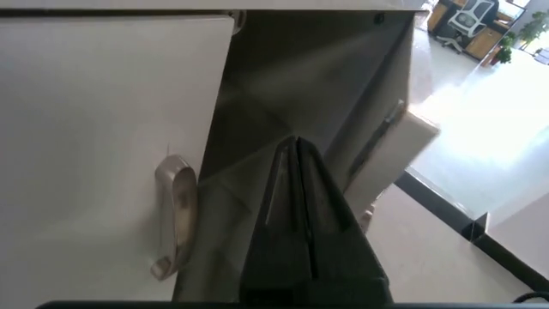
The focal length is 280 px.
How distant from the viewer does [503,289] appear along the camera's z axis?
1.113 metres

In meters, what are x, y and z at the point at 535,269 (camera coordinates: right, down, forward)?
(1.001, 0.422, 1.065)

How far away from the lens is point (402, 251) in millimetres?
1092

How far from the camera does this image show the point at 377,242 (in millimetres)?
1084

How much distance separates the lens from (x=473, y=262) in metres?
1.163

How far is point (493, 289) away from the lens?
3.586 ft

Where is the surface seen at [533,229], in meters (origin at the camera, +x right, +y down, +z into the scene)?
(0.986, 0.269, 1.054)

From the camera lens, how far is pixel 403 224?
47.43 inches

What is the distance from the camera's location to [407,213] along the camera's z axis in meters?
1.261

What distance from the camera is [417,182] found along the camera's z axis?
142.9cm

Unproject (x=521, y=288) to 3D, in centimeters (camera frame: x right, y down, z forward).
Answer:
(101.6, 53.5, 114.4)

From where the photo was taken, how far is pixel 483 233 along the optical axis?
115.9cm
